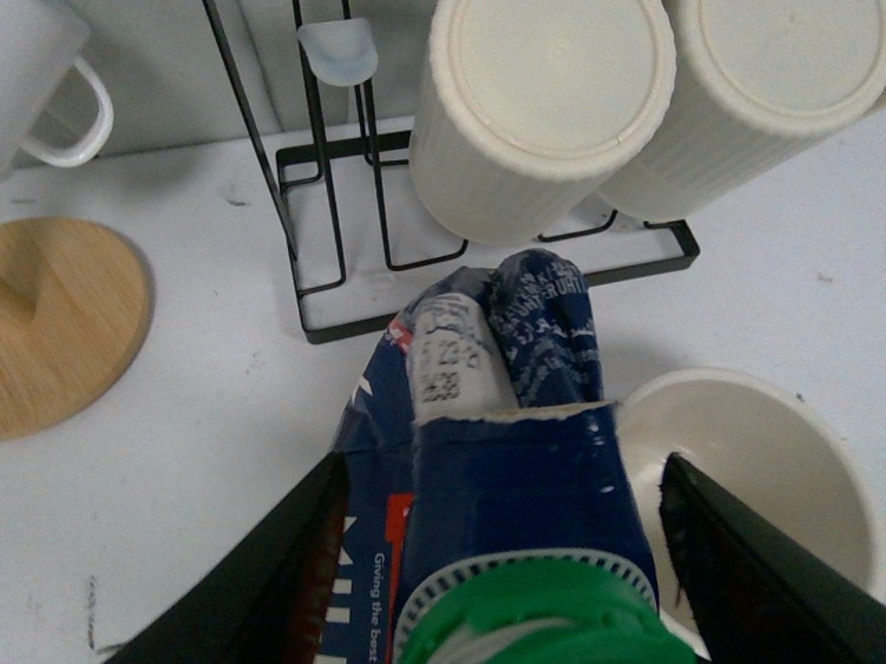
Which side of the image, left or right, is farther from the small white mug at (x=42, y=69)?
right
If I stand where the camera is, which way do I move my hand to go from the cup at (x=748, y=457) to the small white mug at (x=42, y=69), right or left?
left
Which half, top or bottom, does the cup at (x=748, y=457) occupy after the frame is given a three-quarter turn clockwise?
top
